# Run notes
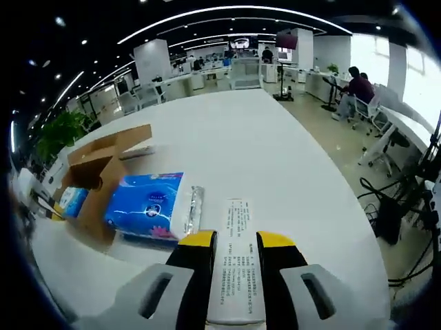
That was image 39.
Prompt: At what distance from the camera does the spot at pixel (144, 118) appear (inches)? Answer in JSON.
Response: {"result_in": 26.6}

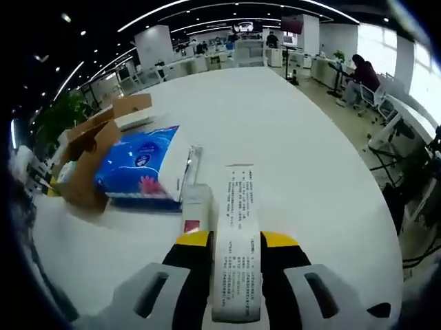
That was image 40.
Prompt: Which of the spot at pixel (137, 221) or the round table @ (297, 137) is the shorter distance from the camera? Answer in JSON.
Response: {"result": "spot at pixel (137, 221)"}

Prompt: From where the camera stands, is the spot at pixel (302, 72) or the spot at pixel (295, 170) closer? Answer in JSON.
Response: {"result": "spot at pixel (295, 170)"}

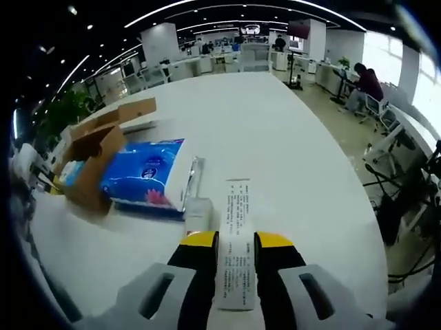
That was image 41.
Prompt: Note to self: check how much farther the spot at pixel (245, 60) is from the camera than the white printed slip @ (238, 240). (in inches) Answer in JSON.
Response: {"result_in": 62.5}

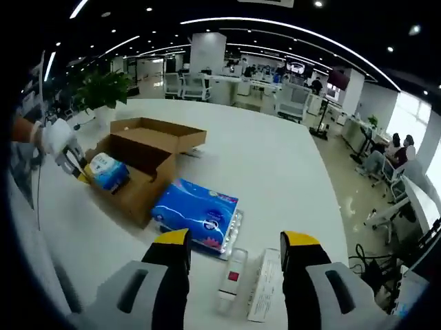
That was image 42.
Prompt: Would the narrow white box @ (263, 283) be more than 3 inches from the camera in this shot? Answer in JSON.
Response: {"result": true}

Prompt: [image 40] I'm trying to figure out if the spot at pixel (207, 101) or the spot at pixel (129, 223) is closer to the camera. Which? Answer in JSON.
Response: {"result": "spot at pixel (129, 223)"}

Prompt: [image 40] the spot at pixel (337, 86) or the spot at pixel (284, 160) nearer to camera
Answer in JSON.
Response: {"result": "spot at pixel (284, 160)"}

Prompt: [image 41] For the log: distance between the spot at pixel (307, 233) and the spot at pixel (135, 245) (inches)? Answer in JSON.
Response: {"result_in": 9.6}

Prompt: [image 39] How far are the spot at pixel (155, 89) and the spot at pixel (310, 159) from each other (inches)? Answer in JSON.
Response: {"result_in": 112.9}

